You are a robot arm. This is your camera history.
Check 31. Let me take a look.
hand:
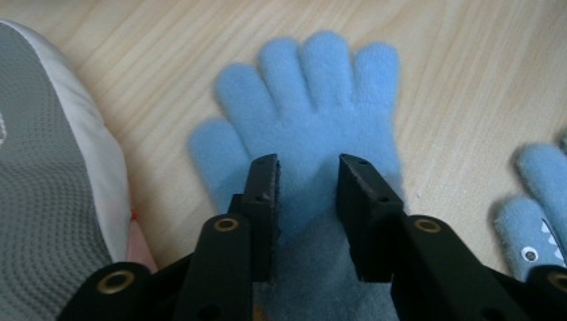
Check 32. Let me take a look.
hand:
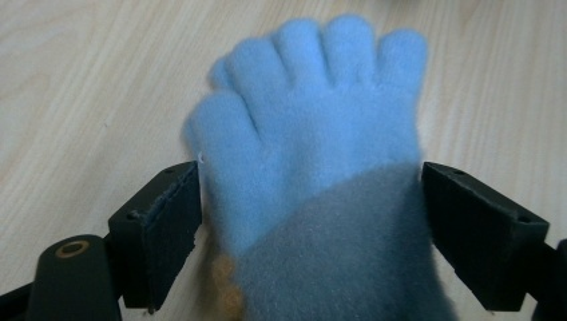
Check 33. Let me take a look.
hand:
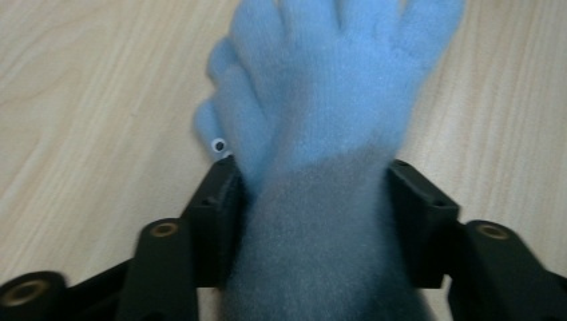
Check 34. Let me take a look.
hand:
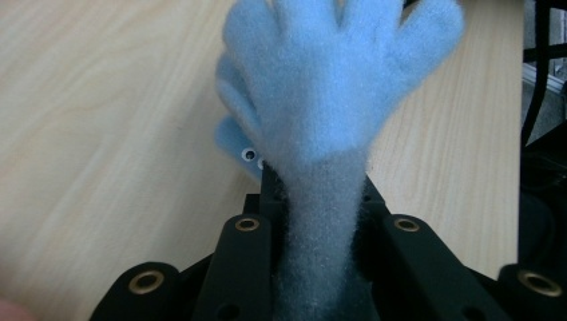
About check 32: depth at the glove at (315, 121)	9.6 centimeters
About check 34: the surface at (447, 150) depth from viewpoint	18.0 centimeters
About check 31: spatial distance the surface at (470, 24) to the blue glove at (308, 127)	10.1 centimeters
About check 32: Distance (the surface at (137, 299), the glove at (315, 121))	6.9 centimeters
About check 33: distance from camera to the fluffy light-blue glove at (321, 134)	8.5 centimeters
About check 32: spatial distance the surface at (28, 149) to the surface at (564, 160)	23.0 centimeters
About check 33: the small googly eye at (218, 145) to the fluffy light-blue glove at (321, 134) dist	3.5 centimeters
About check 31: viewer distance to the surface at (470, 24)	14.2 centimeters
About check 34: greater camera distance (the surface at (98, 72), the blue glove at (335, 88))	the surface at (98, 72)
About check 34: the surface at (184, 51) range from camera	16.9 centimeters
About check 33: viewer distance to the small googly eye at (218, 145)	9.7 centimeters
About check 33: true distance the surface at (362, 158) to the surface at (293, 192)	2.4 centimeters
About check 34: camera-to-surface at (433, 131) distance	18.3 centimeters
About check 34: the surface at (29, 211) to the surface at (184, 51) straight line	11.1 centimeters
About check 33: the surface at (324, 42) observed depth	9.6 centimeters
